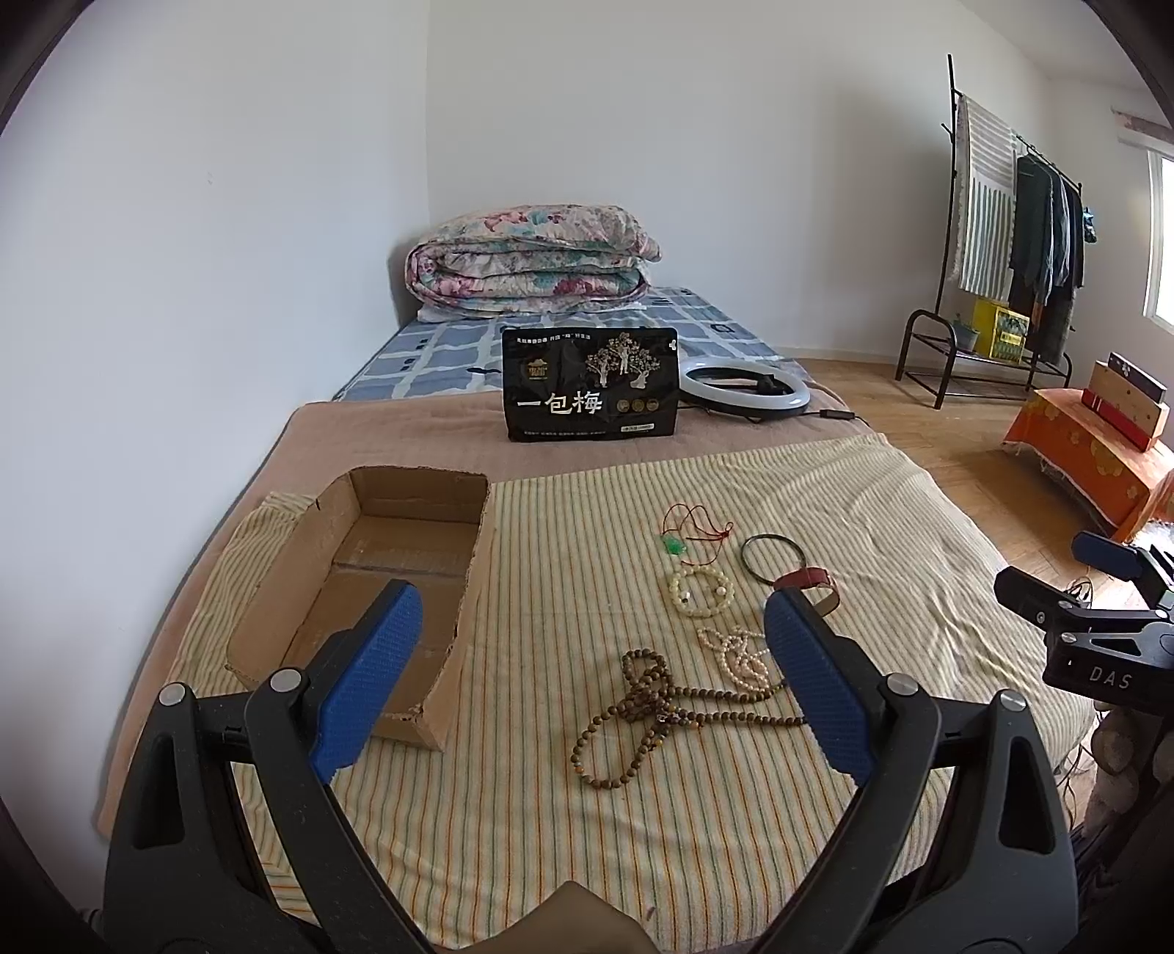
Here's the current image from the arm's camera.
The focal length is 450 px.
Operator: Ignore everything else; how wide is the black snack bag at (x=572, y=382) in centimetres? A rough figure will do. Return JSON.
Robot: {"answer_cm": 15}
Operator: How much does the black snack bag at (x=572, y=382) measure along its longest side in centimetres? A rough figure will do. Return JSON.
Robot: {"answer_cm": 23}
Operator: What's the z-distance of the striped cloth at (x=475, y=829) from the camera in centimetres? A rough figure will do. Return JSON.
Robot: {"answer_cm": 21}
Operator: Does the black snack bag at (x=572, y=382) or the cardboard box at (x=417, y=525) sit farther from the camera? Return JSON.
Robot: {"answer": "black snack bag"}
